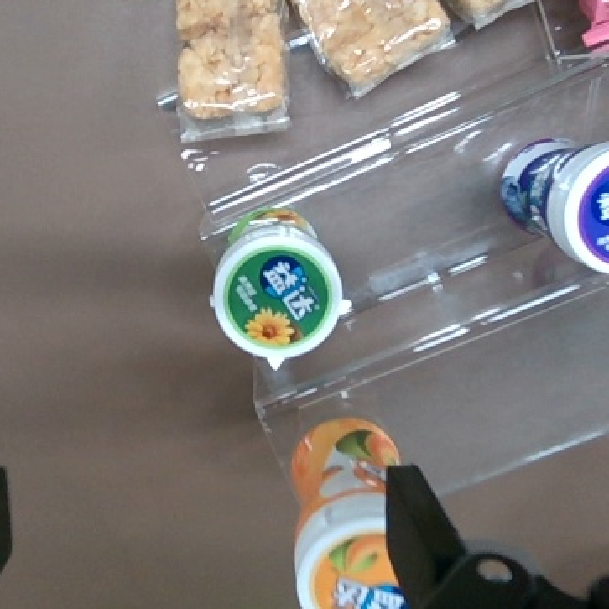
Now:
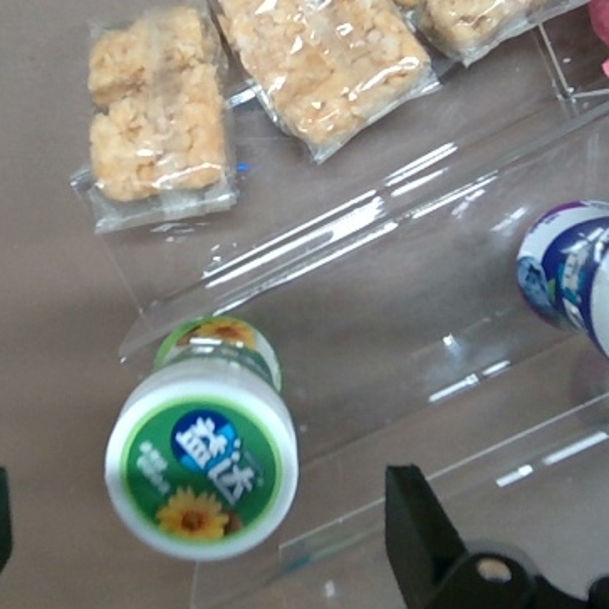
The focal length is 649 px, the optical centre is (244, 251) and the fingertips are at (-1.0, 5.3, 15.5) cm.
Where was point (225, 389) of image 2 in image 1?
[297, 243]
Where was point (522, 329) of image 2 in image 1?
[501, 232]
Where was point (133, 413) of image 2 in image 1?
[233, 258]
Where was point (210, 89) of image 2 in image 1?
[276, 34]
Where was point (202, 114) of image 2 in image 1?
[269, 54]
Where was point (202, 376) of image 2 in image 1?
[280, 235]
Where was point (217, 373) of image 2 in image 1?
[290, 234]
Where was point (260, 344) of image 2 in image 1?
[309, 228]
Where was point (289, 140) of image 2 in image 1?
[332, 79]
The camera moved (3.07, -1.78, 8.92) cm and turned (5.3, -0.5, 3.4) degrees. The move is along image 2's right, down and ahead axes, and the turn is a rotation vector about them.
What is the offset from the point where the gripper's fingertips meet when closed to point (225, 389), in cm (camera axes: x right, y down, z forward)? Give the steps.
Match in image 1: (297, 243)
Lens distortion: small
Without the rotation = (297, 243) rotated by (-5.3, 0.5, -3.4) degrees = (304, 300)
Disparity in y = 300 - 389 = -89 px
Pixels from centre = 300 - 251 = 49 px
Depth = (focal length × move down - pixels from centre × move ahead) / disparity = (649 × (-1.78) - 49 × 8.92) / (-89) = (-1155.22 - 437.08) / (-89) = -1592.3 / (-89) = 17.9 cm
Right of the camera = (x - centre x) × depth / focal length = (225 - 244) × 17.9 / 649 = -0.5 cm
Down from the camera = (y - centre y) × depth / focal length = (389 - 251) × 17.9 / 649 = 3.8 cm
Offset = (right, down, depth) - fingertips = (-0.5, 3.8, 17.9) - (-1.0, 5.3, 15.5) = (0.5, -1.5, 2.4) cm
Between the fingers? no
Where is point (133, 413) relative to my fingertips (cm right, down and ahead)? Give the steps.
Match in image 1: (233, 258)
Lens distortion: small
Without the rotation = (233, 258) rotated by (-5.3, 0.5, -3.4) degrees = (241, 319)
Disparity in x = 241 - 133 = 108 px
Pixels from centre = 241 - 244 = -3 px
Depth = (focal length × move right - pixels from centre × move ahead) / disparity = (649 × 3.07 - (-3) × 8.92) / 108 = (1992.43 - (-26.76)) / 108 = 2019.19 / 108 = 18.7 cm
Right of the camera = (x - centre x) × depth / focal length = (133 - 244) × 18.7 / 649 = -3.2 cm
Down from the camera = (y - centre y) × depth / focal length = (413 - 251) × 18.7 / 649 = 4.7 cm
Offset = (right, down, depth) - fingertips = (-3.2, 4.7, 18.7) - (-1.0, 5.3, 15.5) = (-2.2, -0.6, 3.2) cm
Between the fingers? no
